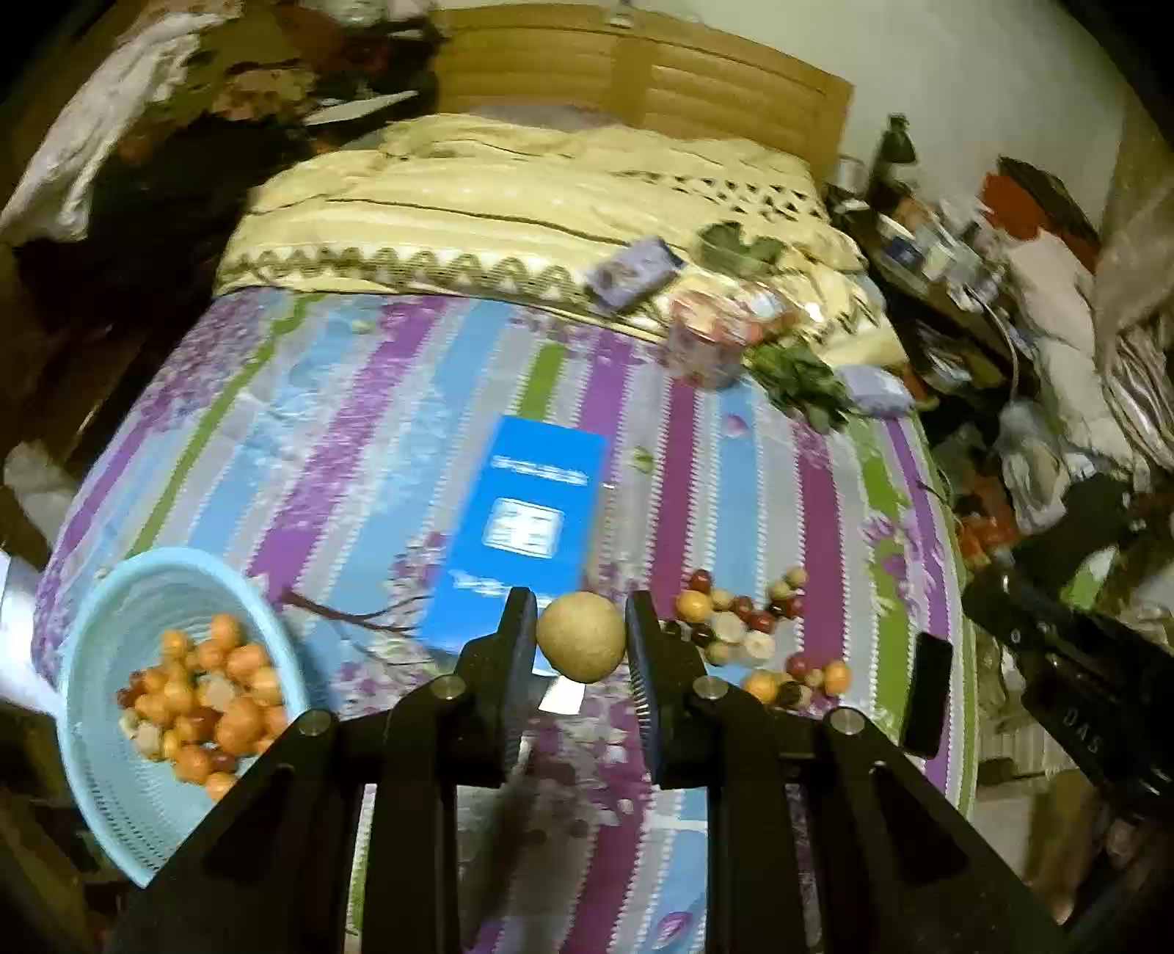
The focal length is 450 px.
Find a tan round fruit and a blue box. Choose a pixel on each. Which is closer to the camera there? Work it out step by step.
Tan round fruit: pixel (580, 635), depth ≈ 10.9 cm
Blue box: pixel (525, 529), depth ≈ 27.3 cm
Compare the depths: 10.9 < 27.3
Closer to the camera: tan round fruit
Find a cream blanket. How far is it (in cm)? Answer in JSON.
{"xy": [513, 197], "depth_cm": 75.9}
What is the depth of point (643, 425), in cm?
57.9
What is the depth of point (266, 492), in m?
0.452
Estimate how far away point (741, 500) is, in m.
0.535
